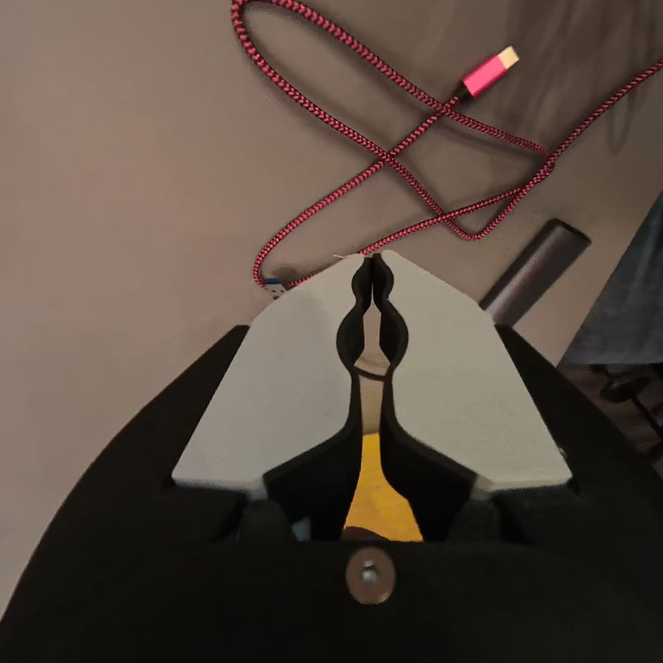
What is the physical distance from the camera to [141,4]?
0.14 m

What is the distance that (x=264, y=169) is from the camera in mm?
188

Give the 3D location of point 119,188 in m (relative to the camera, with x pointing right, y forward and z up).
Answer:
(-0.092, 0.187, 0.065)

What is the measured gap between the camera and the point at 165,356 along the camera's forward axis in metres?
0.27

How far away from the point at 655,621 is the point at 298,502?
50mm

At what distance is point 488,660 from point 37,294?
247mm

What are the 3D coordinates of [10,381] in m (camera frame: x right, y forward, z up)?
(-0.185, 0.266, -0.026)

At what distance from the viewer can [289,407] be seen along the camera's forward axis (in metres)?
0.08

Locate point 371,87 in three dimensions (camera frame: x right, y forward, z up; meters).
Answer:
(0.018, 0.167, 0.106)

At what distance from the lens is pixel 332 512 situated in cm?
32.3

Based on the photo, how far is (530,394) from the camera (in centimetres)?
7.5

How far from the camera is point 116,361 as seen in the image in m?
0.27

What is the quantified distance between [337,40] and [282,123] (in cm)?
4.0

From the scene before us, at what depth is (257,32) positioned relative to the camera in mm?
148

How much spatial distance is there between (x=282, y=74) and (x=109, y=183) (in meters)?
0.09

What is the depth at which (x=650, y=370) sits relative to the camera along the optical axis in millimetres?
1755
